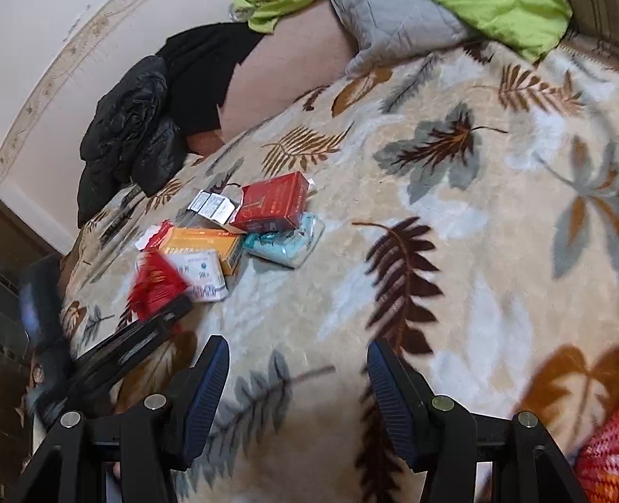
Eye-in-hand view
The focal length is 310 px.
Quick one: depth of point (423, 162)? [m]

0.284 meters

What's the spatial distance between point (323, 108) and point (423, 162)? [m]

0.279 meters

From the camera, how far is point (312, 456)? [m]

0.164 meters

Point (557, 308) is it farther from camera than point (518, 162)? Return a boolean.

false

